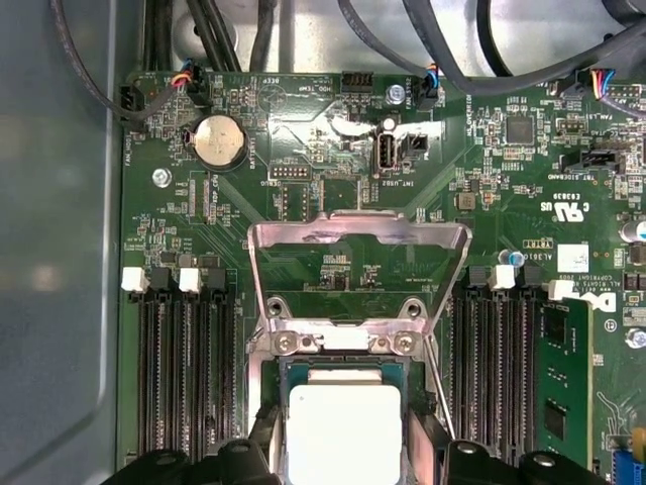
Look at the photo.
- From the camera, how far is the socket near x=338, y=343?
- Around 15.4 cm
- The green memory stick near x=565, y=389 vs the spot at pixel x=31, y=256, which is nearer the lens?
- The spot at pixel x=31, y=256
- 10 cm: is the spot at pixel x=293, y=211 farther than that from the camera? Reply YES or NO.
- YES
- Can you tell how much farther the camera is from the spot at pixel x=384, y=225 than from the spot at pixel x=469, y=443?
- Around 5.4 cm
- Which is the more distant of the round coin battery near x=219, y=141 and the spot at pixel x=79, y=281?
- The round coin battery near x=219, y=141
